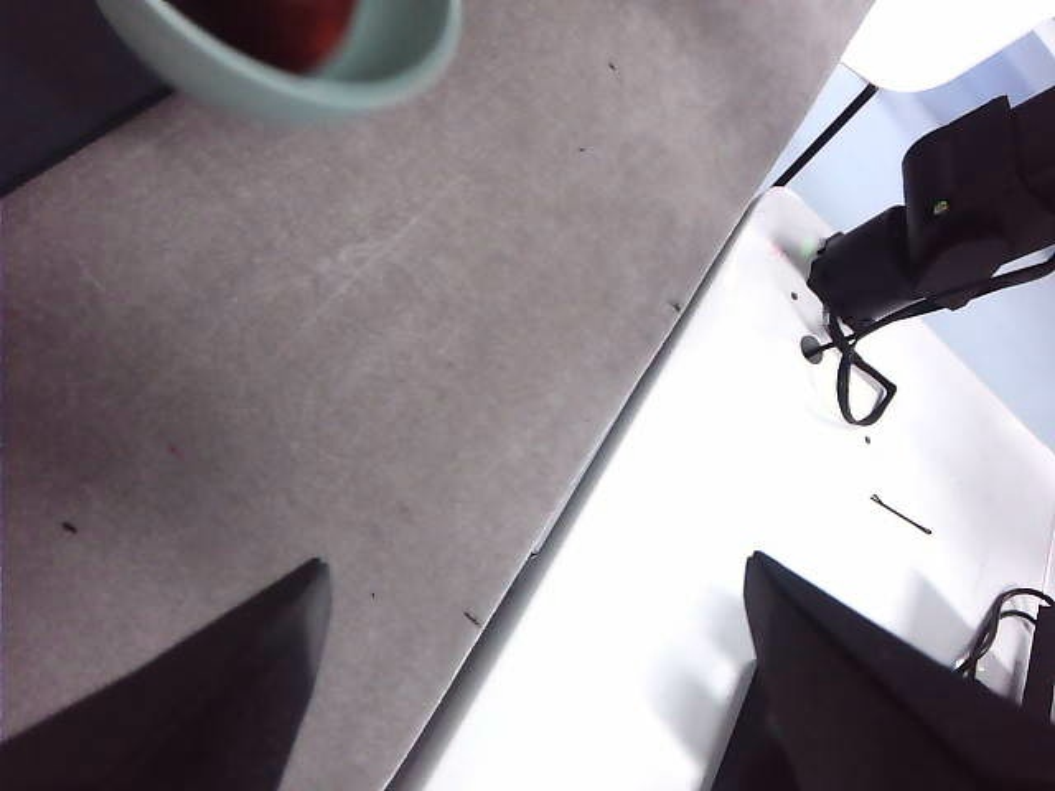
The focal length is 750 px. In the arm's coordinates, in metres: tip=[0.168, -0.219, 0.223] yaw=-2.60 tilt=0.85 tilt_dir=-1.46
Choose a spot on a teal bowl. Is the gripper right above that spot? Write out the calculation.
Teal bowl: pixel (206, 73)
Spot straight below the gripper: (318, 654)
Error right in the image ≈ -0.072 m
Error up in the image ≈ 0.162 m
Image right, in the arm's axes = (cos(yaw), sin(yaw)) = (cos(-2.60), sin(-2.60)) = (-0.857, -0.516)
Image up, in the arm's axes = (-sin(yaw), cos(yaw)) = (0.516, -0.857)
Move = error right · image right + error up · image up = -0.072 · (-0.857, -0.516) + 0.162 · (0.516, -0.857) = (0.145, -0.102) m
New position = tip + move = (0.168, -0.219) + (0.145, -0.102) = (0.313, -0.321) m
Length of the move = √(0.145² + (-0.102)²) = 0.177 m
Lined up (within 0.02 m)? 0.177 ≥ 0.02, so no
